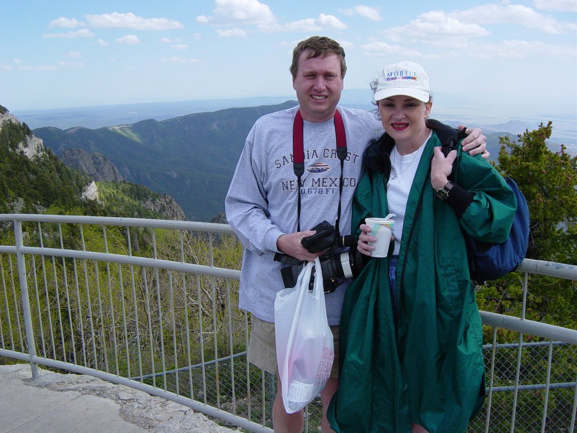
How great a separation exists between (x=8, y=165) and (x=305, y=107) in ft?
219

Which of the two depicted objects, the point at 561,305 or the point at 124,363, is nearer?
the point at 124,363

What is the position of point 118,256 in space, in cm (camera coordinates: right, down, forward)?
(-109, 26, 315)

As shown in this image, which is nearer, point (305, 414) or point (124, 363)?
point (305, 414)

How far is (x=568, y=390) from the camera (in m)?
3.34

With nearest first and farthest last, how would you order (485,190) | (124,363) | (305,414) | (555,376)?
(485,190) < (305,414) < (555,376) < (124,363)

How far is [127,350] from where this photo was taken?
123 inches

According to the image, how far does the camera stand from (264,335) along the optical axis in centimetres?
220

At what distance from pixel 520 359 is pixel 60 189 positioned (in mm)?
63574

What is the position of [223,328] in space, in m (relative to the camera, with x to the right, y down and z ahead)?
(-1.05, 1.81, 7.93)

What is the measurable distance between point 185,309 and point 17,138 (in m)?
77.3

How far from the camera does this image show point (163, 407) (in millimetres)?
3244

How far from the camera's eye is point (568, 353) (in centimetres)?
276

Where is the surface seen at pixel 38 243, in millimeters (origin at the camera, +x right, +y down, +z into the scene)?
(-2158, 231, 4211)

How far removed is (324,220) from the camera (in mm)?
2021

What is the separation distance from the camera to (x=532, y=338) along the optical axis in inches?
117

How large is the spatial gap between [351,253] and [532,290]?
16.0 metres

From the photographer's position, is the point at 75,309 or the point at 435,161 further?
the point at 75,309

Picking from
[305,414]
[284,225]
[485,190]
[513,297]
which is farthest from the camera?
[513,297]

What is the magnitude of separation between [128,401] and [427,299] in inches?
95.7

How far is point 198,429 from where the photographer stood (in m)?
3.00

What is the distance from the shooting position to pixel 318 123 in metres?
2.12

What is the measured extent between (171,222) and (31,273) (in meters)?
2.87
